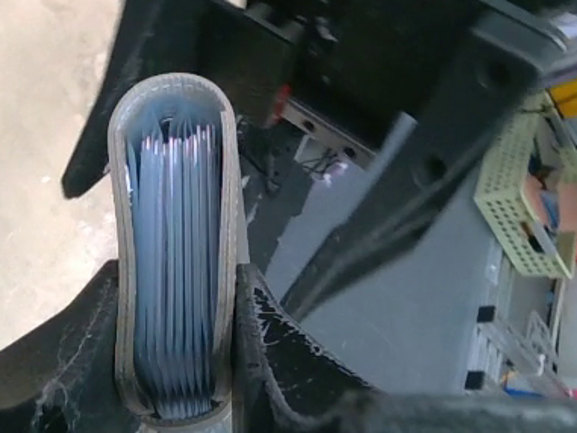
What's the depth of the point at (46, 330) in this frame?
Approximately 9.4 centimeters

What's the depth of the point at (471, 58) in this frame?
Approximately 16.2 centimeters

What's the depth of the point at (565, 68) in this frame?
Approximately 86.0 centimeters

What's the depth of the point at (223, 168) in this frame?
Approximately 13.5 centimeters

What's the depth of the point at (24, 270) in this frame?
Approximately 46.7 centimeters

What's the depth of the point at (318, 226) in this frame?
Approximately 73.4 centimeters

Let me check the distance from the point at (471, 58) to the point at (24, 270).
Approximately 41.4 centimeters

